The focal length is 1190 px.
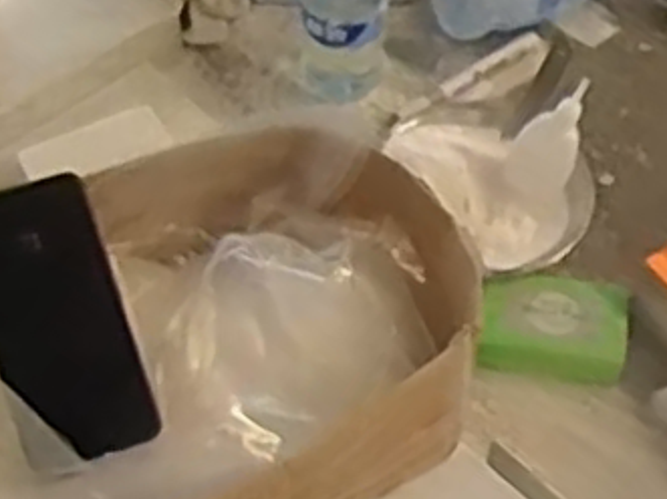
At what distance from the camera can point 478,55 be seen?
918mm

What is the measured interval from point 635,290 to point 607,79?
20.7 centimetres

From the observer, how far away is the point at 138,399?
667mm

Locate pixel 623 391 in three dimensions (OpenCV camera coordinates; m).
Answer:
(0.184, 0.091, 0.756)

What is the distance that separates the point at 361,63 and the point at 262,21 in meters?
0.102

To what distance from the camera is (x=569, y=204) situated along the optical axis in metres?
0.805

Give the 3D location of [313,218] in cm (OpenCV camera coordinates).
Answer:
(-1.3, -1.8, 72.5)

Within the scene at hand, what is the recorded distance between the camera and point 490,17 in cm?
90.0

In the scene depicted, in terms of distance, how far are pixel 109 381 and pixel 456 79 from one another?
382 millimetres

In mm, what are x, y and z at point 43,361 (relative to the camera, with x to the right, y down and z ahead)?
(-164, 63, 667)

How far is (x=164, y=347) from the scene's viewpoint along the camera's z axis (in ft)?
2.301

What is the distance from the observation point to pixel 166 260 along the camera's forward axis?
77.9cm

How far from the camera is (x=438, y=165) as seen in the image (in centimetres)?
81.9

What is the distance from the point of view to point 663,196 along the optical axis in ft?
2.810

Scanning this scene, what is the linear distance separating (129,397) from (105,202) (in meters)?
0.122

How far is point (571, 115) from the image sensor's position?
78.4 centimetres
